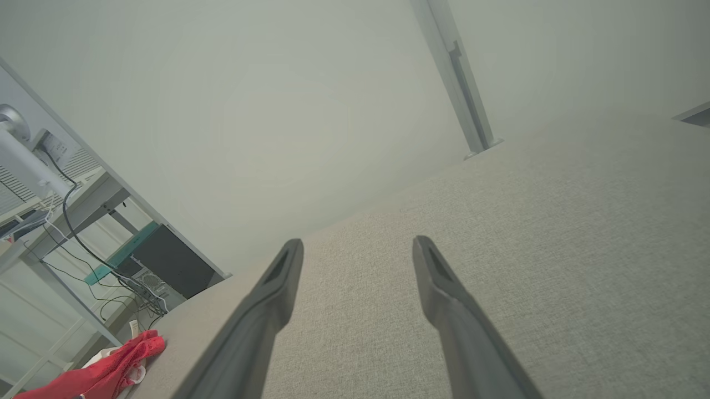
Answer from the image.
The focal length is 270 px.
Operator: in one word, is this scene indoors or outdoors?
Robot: indoors
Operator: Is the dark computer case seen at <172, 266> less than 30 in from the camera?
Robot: No
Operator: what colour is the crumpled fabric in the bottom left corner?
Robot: it's mostly red with a bit of white.
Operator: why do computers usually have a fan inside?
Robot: the fan moves air through to carry heat away so the parts don't overheat.
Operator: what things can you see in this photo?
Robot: gripper fingers, a desk, cables, a dark box, some cloth, a wall
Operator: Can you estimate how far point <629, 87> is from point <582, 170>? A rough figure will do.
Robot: 24 in
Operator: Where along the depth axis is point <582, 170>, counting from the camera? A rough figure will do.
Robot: 11 in
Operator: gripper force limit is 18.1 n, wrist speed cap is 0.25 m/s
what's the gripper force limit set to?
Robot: 18.1 n
